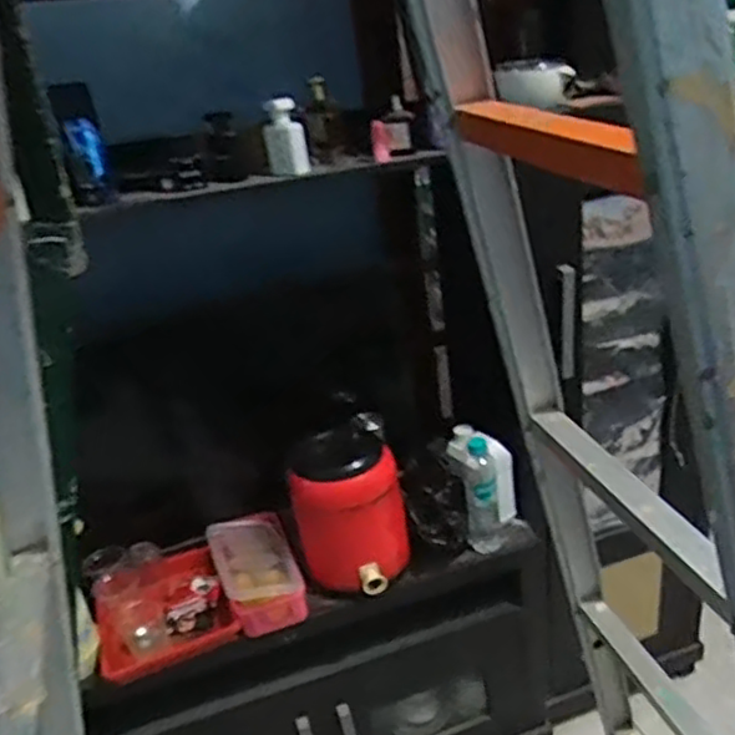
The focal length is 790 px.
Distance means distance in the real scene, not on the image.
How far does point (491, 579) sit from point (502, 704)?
1.114 ft

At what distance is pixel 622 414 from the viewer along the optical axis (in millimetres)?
1409

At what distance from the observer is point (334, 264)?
5.277 ft

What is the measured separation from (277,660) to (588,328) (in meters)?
0.795

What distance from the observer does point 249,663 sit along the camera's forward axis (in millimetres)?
1325

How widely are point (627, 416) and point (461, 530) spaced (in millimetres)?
375

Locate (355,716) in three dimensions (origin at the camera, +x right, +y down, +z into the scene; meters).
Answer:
(-0.023, 0.678, 1.469)

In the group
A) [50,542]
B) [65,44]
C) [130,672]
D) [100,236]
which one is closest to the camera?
[50,542]

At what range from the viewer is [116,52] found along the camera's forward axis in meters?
1.583

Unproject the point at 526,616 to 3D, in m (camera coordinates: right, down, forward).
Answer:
(0.313, 0.490, 1.480)

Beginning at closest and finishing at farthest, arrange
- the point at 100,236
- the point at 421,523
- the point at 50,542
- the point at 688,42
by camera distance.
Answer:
the point at 688,42 → the point at 50,542 → the point at 421,523 → the point at 100,236

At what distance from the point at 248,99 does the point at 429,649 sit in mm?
1110

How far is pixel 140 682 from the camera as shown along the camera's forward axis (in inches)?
49.49

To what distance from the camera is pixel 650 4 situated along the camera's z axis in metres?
0.341

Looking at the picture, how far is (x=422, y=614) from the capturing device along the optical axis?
1408mm

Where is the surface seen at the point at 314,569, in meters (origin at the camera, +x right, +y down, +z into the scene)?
(-0.087, 0.343, 1.311)

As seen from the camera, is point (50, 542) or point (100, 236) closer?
point (50, 542)

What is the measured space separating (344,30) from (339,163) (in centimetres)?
40.0

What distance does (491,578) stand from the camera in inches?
55.54

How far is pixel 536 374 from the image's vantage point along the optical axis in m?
0.758

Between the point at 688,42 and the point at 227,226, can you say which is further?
the point at 227,226

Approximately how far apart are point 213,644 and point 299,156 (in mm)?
769

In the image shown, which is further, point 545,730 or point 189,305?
point 189,305
